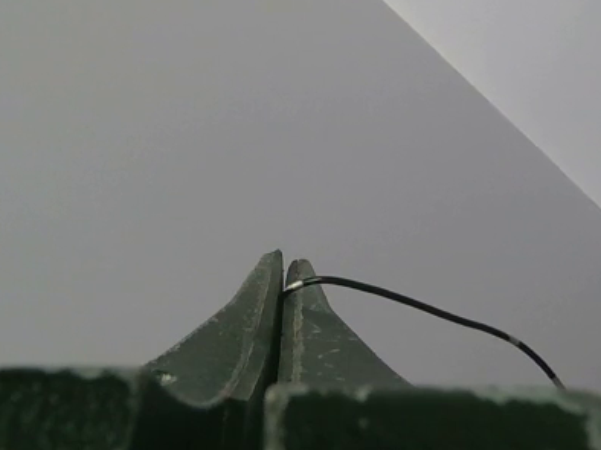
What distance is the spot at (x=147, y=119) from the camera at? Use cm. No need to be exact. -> It's roughly 70 cm from the lens.
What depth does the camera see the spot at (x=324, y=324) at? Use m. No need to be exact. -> 0.10 m from the camera.
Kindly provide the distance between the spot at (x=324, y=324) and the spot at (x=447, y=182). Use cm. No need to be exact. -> Approximately 76 cm.
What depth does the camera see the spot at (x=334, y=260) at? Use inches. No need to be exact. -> Maybe 30 in.
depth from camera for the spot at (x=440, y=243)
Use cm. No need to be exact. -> 80 cm, roughly.
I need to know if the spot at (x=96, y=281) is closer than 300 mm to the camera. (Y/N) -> N.
